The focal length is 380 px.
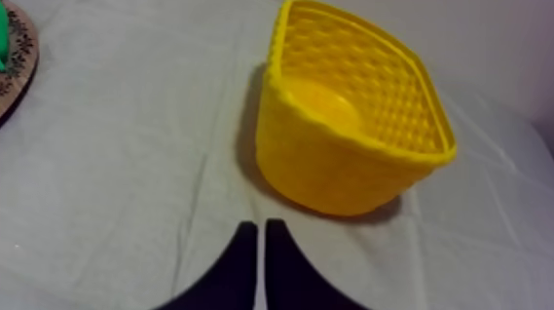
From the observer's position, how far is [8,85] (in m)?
0.300

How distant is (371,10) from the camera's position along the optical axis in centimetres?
64.5

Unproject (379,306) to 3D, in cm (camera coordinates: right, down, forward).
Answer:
(9.2, 13.6, 31.2)

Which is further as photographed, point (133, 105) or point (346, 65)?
point (346, 65)

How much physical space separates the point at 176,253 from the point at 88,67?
0.233 metres

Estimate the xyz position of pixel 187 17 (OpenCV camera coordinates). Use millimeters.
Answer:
(-126, -194, 498)

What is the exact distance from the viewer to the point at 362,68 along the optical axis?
47.1 cm

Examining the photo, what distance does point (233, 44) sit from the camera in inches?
19.38

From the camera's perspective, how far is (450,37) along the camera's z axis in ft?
2.197

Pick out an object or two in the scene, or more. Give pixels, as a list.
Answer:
- basket [352, 122]

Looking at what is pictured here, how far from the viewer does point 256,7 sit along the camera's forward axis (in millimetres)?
587

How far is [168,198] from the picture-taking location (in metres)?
0.310

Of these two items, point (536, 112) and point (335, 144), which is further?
point (536, 112)

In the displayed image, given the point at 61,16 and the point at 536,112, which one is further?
the point at 536,112

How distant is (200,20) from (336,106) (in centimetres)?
22.5

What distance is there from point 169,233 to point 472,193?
405mm

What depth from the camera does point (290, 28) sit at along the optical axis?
0.422 metres

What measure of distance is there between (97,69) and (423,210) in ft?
1.316
